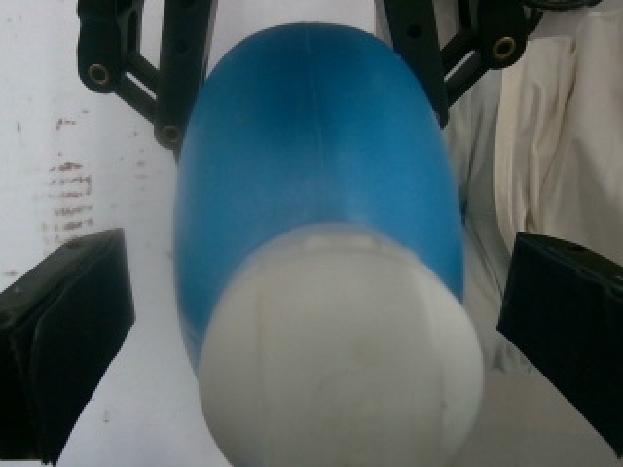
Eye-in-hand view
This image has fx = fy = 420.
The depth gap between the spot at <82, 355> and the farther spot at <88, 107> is 22 cm.
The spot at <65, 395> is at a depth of 8 cm.
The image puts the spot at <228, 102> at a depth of 7 cm.
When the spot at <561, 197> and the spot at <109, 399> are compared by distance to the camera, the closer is the spot at <109, 399>.
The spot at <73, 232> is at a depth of 31 cm.
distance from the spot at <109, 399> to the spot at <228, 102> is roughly 33 cm
